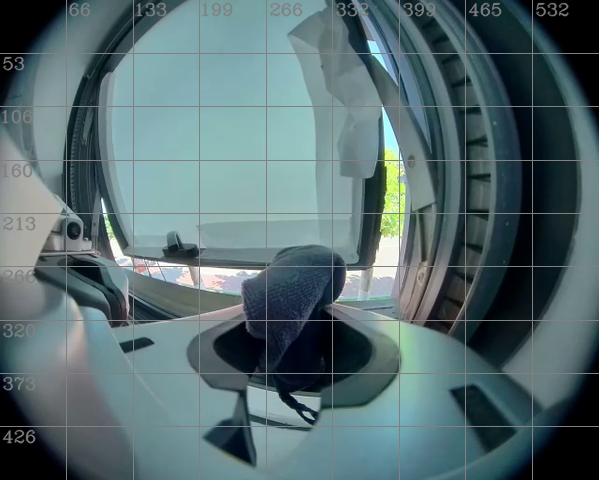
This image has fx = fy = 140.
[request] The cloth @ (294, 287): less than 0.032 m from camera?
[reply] no
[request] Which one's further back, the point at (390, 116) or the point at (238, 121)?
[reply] The point at (238, 121) is more distant.
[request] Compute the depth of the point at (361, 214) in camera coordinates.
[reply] Roughly 0.180 m from the viewpoint.
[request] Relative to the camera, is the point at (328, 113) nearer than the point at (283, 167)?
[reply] yes
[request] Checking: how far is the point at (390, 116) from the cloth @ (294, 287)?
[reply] It comes to 0.165 m.
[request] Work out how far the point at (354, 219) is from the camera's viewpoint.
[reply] 0.211 m.
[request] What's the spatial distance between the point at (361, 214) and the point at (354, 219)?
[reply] Estimated: 0.030 m.
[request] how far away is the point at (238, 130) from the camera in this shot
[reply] Depth: 0.188 m.
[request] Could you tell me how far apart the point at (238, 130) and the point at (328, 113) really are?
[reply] Looks like 0.142 m.
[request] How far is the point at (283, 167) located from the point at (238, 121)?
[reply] Best guess: 0.110 m.
